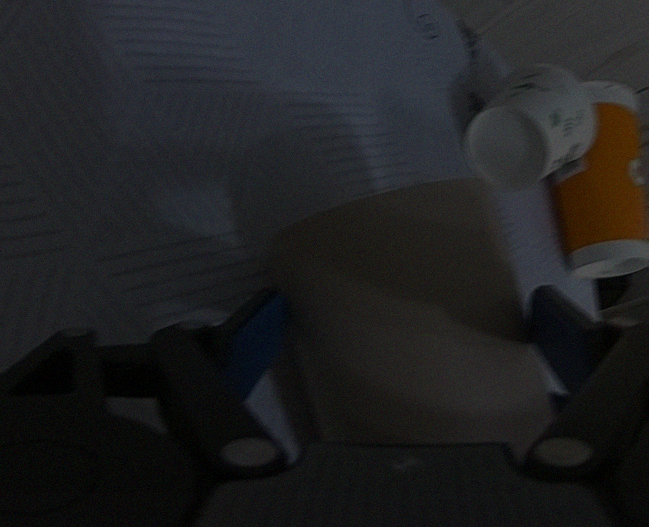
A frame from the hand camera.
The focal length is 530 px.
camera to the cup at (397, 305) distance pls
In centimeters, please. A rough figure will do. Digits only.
13
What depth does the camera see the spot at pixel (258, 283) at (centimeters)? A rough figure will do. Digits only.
18
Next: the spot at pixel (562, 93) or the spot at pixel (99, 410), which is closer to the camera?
spot at pixel (99, 410)
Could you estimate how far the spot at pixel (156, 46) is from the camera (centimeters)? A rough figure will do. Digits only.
17
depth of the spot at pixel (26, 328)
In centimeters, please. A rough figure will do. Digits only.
13
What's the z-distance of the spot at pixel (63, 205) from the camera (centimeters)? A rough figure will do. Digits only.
14
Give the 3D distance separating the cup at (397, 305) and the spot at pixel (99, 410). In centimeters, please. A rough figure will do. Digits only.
8
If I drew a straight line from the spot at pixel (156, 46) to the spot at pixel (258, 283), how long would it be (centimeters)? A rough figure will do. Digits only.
9
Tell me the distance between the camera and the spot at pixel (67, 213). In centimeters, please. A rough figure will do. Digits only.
14
